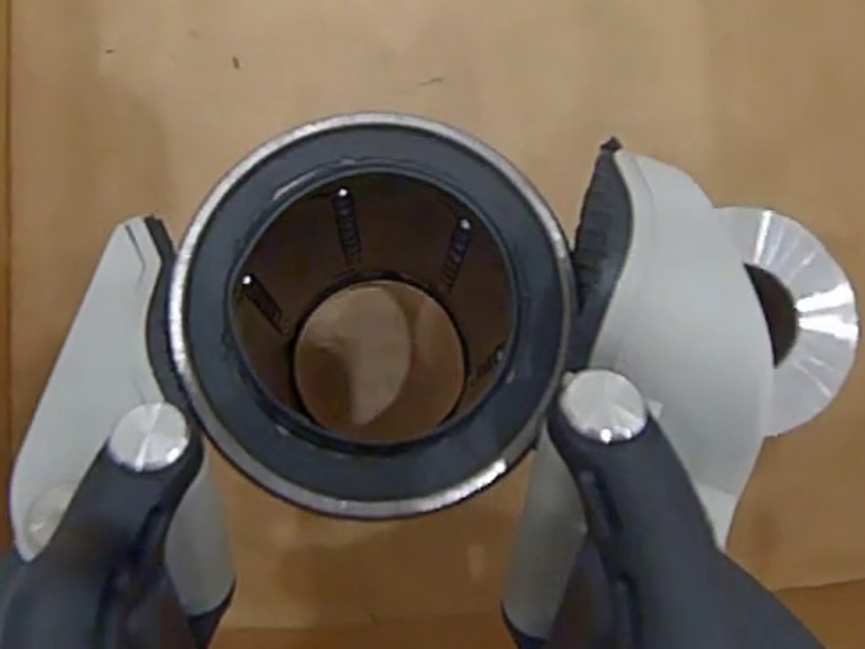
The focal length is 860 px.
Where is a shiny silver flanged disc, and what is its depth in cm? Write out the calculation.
Pixel: (803, 291)
Opposite edges: (778, 213), (820, 412)
Size in the image = √((820 - 778)² + (412 - 213)²) = 203 px
Actual size ≈ 3.3 cm
Depth = focal length · actual size / size in the image = 860 · 3.3 / 203 = 14.0 cm
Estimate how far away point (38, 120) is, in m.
0.19
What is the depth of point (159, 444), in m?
0.09
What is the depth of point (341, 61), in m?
0.19
